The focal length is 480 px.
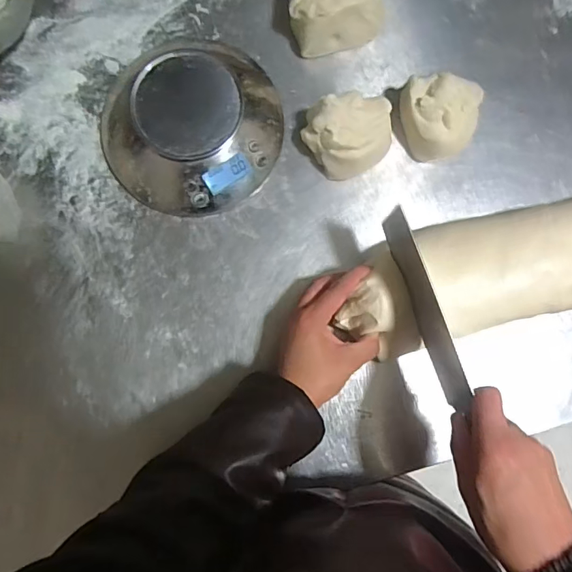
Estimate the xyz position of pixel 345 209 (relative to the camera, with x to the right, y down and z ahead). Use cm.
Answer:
(6.5, -8.4, 52.5)

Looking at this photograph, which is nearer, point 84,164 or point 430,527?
point 430,527

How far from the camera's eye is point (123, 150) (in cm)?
51.9

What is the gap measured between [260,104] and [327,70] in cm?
10.2

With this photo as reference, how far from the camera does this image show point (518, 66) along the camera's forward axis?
0.536m

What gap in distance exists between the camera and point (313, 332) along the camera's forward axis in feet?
1.457

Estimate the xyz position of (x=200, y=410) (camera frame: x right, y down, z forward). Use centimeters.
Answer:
(-9.0, 13.2, 50.6)

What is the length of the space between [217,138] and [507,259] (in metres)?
0.306

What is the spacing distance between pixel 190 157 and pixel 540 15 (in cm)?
42.9

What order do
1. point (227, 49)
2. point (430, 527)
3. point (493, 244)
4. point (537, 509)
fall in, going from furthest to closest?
point (227, 49), point (493, 244), point (430, 527), point (537, 509)

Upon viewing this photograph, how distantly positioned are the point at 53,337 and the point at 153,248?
0.139 m

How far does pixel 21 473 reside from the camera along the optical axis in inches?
19.53

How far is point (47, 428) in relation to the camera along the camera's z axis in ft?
1.633

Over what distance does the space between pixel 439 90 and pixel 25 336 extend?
0.499 metres

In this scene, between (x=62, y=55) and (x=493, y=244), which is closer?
(x=493, y=244)

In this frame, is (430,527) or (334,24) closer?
(430,527)

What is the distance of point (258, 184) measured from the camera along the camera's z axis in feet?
1.706

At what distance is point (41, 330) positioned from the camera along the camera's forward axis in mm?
506

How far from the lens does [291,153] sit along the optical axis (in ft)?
1.733

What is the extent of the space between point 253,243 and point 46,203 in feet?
0.747

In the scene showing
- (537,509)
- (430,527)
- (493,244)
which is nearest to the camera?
(537,509)

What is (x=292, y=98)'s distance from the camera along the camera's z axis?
536mm

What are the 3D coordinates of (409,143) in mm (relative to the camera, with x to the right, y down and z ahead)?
(136, -156, 524)
